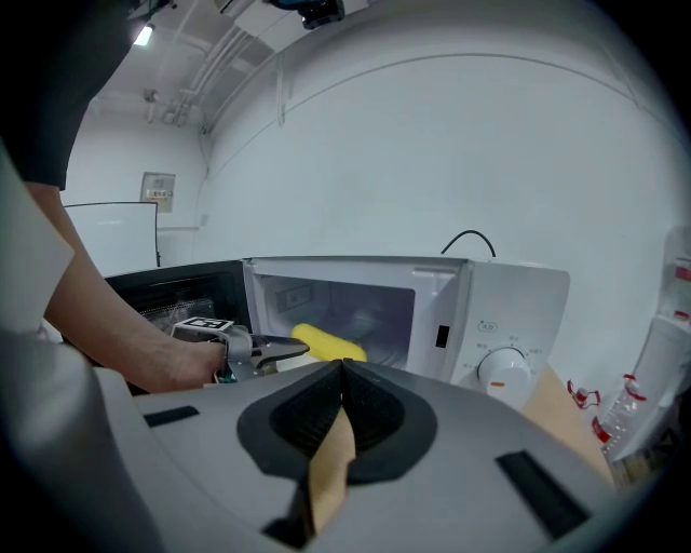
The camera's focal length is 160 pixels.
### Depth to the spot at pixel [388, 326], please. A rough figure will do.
~0.39 m.

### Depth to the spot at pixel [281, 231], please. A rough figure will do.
~0.97 m.

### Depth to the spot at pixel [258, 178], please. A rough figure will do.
~1.04 m.

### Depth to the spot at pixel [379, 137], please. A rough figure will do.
~0.61 m.

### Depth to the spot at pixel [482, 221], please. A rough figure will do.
~0.49 m.

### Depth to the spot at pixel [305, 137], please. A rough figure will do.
~0.81 m.

